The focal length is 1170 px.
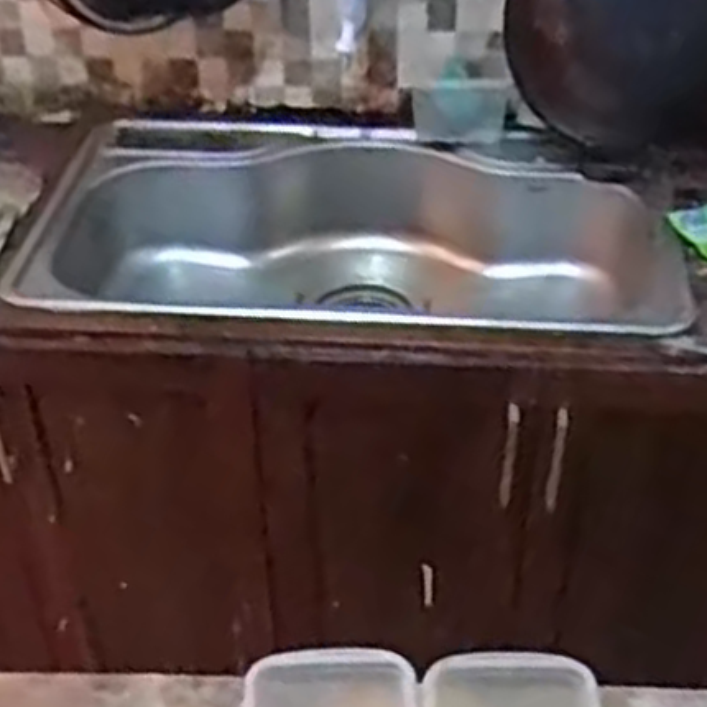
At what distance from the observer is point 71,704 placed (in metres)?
0.823

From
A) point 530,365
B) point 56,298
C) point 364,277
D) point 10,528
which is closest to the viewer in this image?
point 530,365

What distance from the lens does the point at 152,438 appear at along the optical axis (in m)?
1.503

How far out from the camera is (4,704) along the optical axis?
0.827 meters

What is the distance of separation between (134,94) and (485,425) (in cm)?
83.5

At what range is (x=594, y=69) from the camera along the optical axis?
1.589 metres

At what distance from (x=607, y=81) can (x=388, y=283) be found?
428 mm

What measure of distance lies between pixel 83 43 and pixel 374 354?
2.451 feet

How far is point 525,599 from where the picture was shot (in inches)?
59.33

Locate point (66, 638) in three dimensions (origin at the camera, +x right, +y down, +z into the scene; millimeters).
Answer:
(-422, 419, 1693)

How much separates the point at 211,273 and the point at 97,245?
174 mm

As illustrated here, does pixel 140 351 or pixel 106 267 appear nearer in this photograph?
pixel 140 351

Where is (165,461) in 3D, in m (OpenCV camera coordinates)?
(-0.246, 0.141, 1.522)

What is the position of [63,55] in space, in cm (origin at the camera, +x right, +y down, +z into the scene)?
(-44.3, -45.4, 182.6)

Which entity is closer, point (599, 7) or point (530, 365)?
point (530, 365)

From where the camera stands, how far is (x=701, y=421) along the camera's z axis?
1365mm

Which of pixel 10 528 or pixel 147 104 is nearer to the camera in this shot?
pixel 10 528

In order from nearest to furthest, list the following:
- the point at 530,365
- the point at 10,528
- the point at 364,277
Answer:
the point at 530,365 < the point at 10,528 < the point at 364,277

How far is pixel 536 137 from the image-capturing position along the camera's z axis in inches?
67.91

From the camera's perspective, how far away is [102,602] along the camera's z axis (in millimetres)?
1649

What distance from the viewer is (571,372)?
133.3 centimetres

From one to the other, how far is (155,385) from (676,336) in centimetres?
63.0

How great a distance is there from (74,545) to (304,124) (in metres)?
0.716
